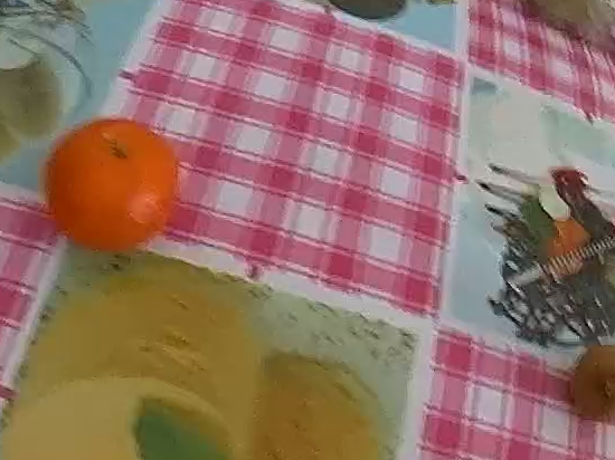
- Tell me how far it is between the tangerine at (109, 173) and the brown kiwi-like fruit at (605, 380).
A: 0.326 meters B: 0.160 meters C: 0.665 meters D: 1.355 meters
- B
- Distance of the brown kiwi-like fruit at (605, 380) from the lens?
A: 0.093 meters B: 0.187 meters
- B
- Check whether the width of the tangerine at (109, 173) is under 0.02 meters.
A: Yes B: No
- B
